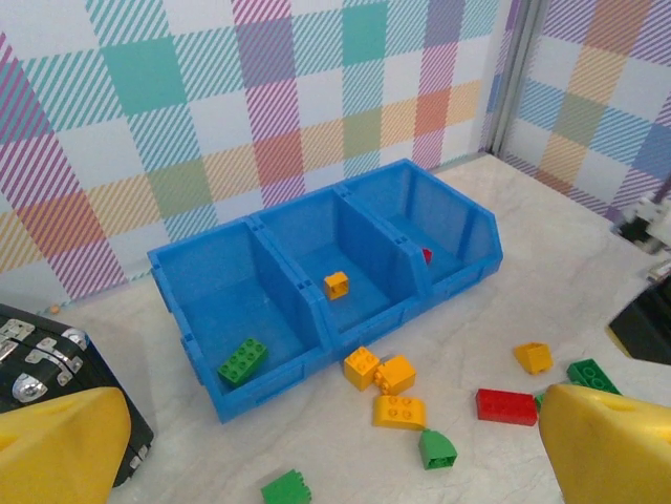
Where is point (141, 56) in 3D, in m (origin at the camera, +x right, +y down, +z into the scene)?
(-0.244, -0.255, 0.528)

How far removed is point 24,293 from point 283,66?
0.526m

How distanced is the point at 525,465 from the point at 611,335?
0.183 meters

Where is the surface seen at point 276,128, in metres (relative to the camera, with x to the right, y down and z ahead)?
(-0.090, -0.209, 0.688)

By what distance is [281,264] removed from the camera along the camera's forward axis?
54.0 centimetres

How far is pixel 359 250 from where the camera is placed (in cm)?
66.3

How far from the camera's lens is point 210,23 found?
1.801ft

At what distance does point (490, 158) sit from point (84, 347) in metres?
0.894

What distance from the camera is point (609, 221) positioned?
30.42 inches

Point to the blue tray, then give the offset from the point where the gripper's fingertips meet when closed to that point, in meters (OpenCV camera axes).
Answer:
[275,380], offset (-0.064, 0.113, 0.386)

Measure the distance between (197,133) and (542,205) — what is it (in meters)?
0.657

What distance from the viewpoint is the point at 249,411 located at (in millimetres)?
506

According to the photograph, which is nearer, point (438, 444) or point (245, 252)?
point (438, 444)

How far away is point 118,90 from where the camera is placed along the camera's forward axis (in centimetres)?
53.6

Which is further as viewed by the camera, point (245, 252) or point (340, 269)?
point (340, 269)

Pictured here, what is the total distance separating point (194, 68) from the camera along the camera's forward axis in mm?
570

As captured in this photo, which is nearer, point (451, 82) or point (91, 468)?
point (91, 468)

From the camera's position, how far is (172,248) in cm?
56.5
